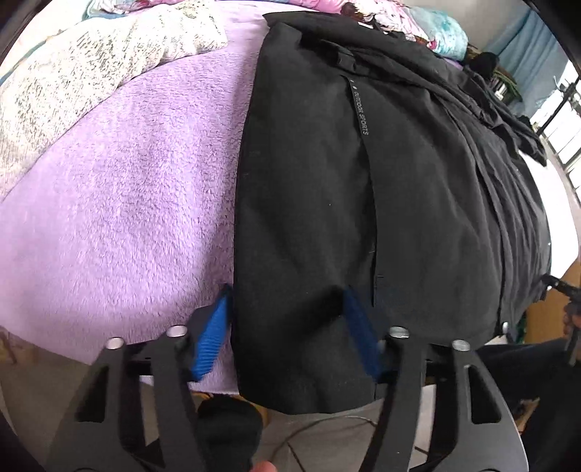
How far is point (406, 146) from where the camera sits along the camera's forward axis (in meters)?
0.16

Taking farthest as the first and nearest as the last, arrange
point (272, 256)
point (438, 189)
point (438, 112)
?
point (438, 112)
point (438, 189)
point (272, 256)

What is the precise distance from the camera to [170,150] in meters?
0.13

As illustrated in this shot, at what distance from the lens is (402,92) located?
22.1cm

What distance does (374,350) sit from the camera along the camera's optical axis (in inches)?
2.69

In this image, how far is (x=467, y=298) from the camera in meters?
0.13

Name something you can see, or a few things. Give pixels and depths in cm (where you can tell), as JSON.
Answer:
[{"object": "purple fleece blanket", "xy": [127, 203], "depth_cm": 11.1}, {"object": "speckled white quilt", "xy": [84, 69]}, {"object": "large black jacket", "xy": [381, 189], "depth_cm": 14.5}]

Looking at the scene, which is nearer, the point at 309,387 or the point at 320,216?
the point at 309,387

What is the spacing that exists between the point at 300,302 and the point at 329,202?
6.0cm

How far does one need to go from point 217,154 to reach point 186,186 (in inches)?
1.22

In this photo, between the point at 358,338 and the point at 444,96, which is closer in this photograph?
the point at 358,338

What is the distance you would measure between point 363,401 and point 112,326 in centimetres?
14.6

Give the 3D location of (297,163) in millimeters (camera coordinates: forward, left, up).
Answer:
(133, -7, 46)

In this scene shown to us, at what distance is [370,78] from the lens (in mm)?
224

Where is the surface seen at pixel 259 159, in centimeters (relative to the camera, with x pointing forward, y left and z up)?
(13.2, 1.7, 4.8)

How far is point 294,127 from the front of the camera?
0.467 ft

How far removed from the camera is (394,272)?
0.13 metres
